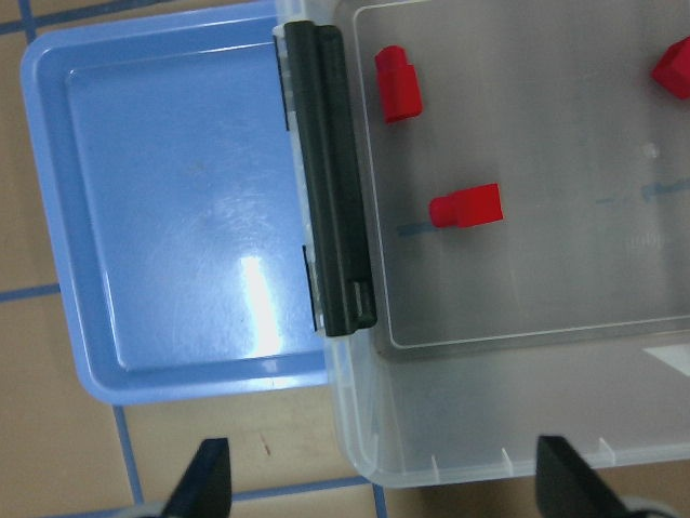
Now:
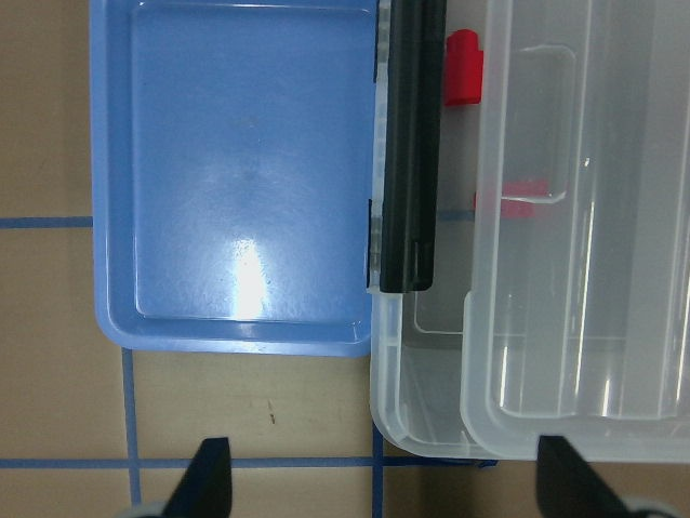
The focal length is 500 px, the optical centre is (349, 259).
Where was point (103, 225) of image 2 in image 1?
[70, 288]
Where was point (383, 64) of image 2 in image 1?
[292, 112]
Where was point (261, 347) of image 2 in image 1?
[245, 385]
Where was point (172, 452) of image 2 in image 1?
hidden
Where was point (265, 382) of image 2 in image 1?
[254, 417]
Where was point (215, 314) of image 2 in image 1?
[196, 358]
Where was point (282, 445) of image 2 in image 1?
[281, 475]
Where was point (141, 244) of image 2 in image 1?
[113, 303]
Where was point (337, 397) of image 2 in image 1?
[327, 422]
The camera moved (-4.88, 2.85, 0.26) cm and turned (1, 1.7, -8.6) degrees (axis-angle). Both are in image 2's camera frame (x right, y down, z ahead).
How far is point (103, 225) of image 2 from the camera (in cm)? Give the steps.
Same point in image 1: (70, 288)
Lens distortion: small
Corrected for the turn = (70, 288) rotated by (-1, -1.7, 8.6) degrees = (48, 253)
Disparity in x = 48 - 103 = -55 px
Pixels from centre = 48 - 349 = -301 px
Depth = (focal length × move right - pixels from centre × move ahead) / disparity = (500 × (-4.88) - (-301) × 0.26) / (-55) = (-2440 - (-78.26)) / (-55) = -2361.74 / (-55) = 42.9 cm
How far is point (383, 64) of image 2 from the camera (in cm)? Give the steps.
Same point in image 1: (292, 112)
Lens distortion: small
Corrected for the turn = (292, 112) rotated by (-1, -1.7, 8.6) degrees = (299, 113)
Disparity in x = 299 - 383 = -84 px
Pixels from centre = 299 - 349 = -50 px
Depth = (focal length × move right - pixels from centre × move ahead) / disparity = (500 × (-4.88) - (-50) × 0.26) / (-84) = (-2440 - (-13)) / (-84) = -2427 / (-84) = 28.9 cm
